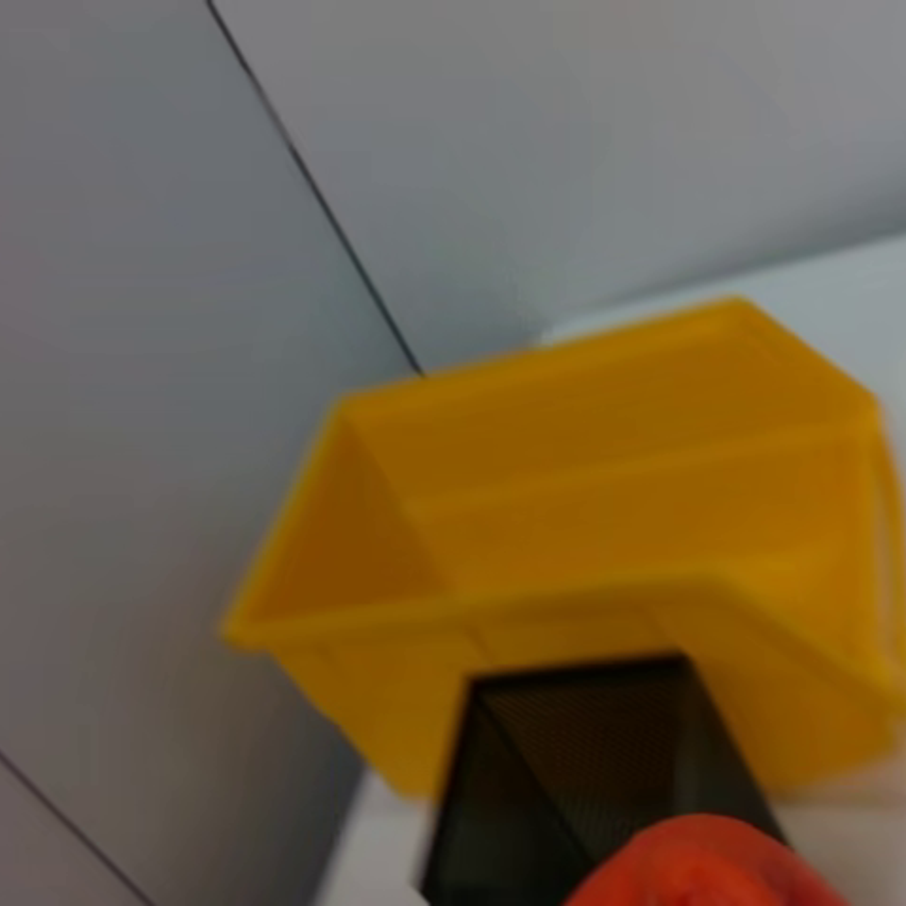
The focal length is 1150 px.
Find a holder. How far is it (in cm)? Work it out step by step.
Location: (595, 763)
Opposite edges: (443, 800), (745, 765)
Apparent size = sqrt((745 - 443)^2 + (800 - 765)^2) = 304 px
Physical size: about 8.7 cm
Distance = focal length * physical size / apparent size = 1150 * 8.7 / 304 = 32.9 cm
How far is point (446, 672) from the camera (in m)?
0.40
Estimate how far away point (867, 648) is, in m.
0.35
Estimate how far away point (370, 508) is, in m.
0.50
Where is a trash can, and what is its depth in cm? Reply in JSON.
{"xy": [584, 550], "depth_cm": 50.8}
